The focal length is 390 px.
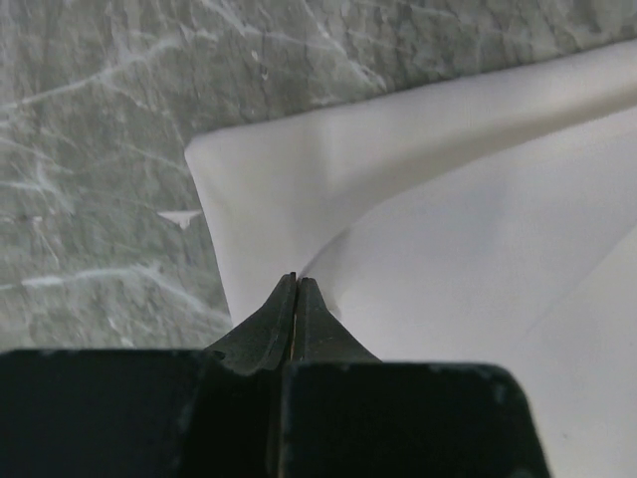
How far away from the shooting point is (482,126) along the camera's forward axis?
174mm

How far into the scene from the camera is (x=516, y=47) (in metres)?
0.173

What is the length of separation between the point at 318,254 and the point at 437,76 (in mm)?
102

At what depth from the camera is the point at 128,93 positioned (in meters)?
0.214

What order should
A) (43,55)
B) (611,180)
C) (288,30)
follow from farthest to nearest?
(43,55), (288,30), (611,180)

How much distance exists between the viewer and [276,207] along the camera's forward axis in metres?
0.201

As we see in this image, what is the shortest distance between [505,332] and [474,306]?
2.1 cm

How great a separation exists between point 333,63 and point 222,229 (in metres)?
0.102

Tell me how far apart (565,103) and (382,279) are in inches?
4.37

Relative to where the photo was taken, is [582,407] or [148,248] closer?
[582,407]

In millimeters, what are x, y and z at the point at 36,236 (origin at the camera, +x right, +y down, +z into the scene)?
(-177, -3, 243)

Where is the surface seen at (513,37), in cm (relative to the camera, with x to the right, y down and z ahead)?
(8.8, -9.1, 17.3)

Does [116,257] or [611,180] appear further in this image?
[116,257]

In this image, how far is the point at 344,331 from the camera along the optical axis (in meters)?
0.094

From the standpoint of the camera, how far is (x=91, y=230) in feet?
0.769

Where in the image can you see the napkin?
(448, 229)

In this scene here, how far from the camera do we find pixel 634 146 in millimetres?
161

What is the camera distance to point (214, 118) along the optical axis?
20.7 centimetres
